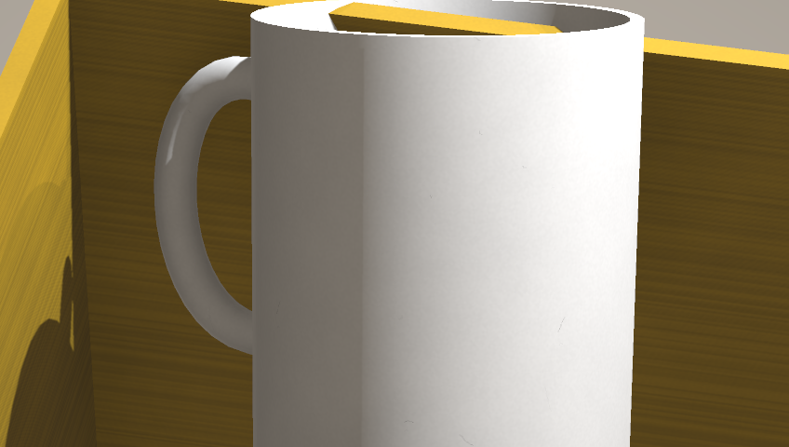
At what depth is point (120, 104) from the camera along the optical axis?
47.5 centimetres

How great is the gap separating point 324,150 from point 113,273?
0.136m

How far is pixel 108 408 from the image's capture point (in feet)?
1.797

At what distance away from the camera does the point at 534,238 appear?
393mm

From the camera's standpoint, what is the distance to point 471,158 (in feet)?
1.266

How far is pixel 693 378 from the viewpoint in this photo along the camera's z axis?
1.680 feet

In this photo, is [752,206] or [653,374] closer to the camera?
[752,206]

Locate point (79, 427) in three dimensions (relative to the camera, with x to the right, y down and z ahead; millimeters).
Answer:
(-84, 55, 531)

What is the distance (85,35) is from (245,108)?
41 mm

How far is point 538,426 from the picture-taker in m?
0.401

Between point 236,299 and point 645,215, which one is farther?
point 236,299

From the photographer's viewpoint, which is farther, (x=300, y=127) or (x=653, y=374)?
(x=653, y=374)

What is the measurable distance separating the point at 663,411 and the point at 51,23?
0.192 m

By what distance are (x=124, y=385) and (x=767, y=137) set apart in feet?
0.627

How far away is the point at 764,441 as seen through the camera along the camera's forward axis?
0.524m

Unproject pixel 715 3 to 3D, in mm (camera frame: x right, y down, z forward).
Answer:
(381, -261, 2348)

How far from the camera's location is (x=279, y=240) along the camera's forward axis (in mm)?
408
